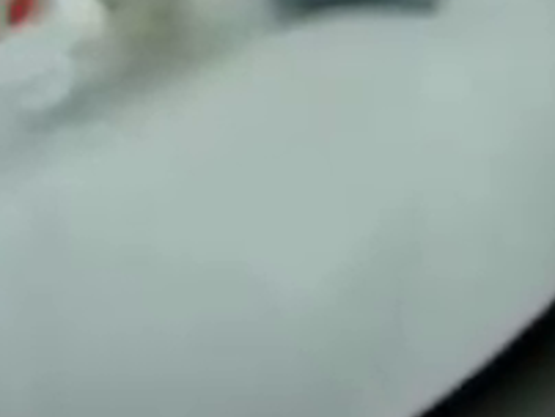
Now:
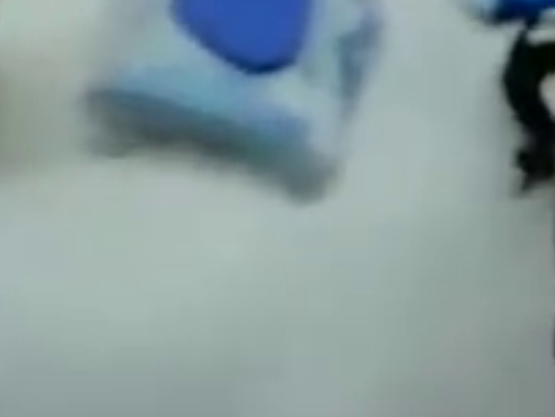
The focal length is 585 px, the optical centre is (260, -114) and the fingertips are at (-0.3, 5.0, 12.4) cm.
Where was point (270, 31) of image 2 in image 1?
out of view
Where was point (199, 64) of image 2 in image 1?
out of view
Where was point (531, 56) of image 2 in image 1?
out of view
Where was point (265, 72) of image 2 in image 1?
out of view
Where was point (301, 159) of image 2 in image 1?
out of view
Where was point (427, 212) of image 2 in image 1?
[510, 3]
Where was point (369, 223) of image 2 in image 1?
[473, 23]
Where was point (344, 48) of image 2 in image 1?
out of view
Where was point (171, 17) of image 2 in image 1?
out of view
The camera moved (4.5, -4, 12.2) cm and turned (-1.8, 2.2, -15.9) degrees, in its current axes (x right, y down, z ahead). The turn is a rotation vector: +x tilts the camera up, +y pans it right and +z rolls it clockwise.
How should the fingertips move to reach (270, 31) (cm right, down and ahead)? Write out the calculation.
In image 1: out of view, so can't triangulate
Depth ~ 27.4 cm
Right of the camera = (x - centre x) * depth / focal length = (270 - 260) * 27.4 / 585 = 0.5 cm
Down from the camera = (y - centre y) * depth / focal length = (31 - (-114)) * 27.4 / 585 = 6.8 cm
From the fingertips = (right, down, depth) - fingertips = (0.5, 6.8, 27.4) - (-0.3, 5.0, 12.4) = (0.8, 1.8, 15.0) cm
Between the fingers? no
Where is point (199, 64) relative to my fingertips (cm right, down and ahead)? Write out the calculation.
In image 1: out of view, so can't triangulate
Depth ~ 25.1 cm
Right of the camera ~ -2.7 cm
Down from the camera ~ 7.9 cm
From the fingertips = (right, down, depth) - fingertips = (-2.7, 7.9, 25.1) - (-0.3, 5.0, 12.4) = (-2.4, 2.9, 12.7) cm
Between the fingers? no
